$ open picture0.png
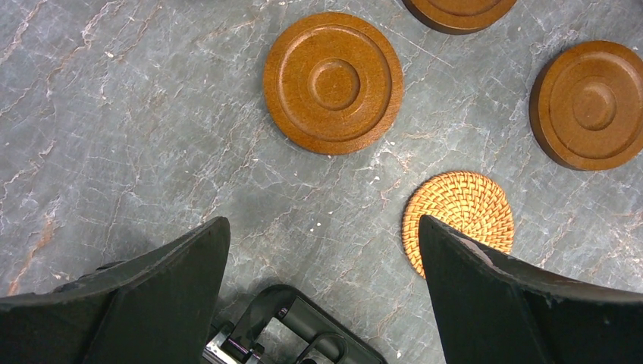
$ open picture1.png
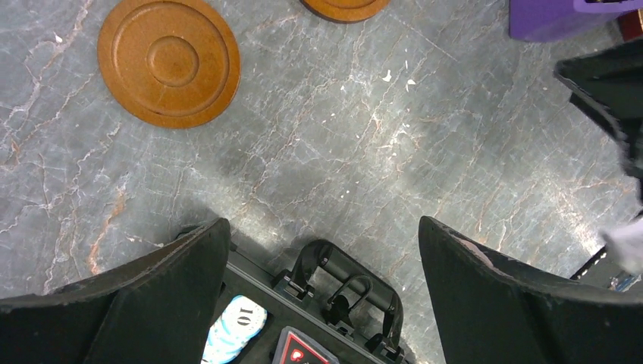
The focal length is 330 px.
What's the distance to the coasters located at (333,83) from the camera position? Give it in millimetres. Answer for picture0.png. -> 258
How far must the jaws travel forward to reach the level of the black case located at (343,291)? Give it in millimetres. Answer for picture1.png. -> 51
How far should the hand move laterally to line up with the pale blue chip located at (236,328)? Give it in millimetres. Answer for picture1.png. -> left 77
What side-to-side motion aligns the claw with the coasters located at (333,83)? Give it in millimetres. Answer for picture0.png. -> right 9
